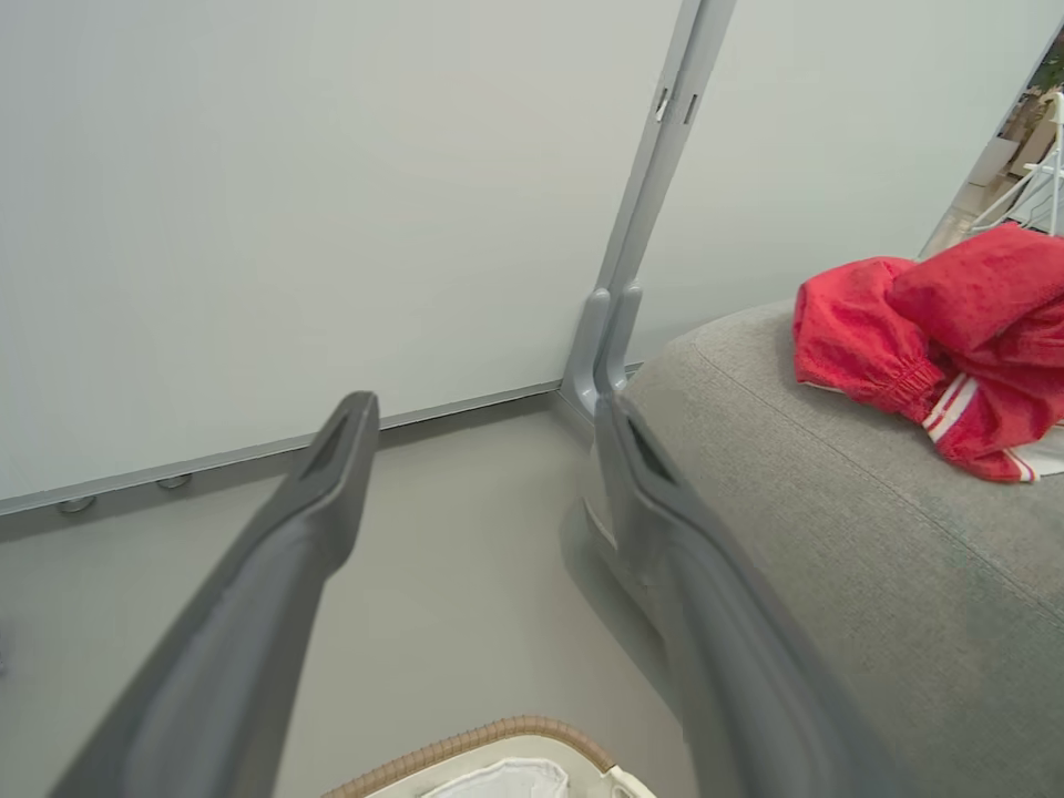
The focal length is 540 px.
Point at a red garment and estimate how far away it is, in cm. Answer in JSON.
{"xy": [980, 339], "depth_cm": 34.9}
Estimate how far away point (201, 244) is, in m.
0.477
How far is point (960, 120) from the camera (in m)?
1.022
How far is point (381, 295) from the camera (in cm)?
60.6
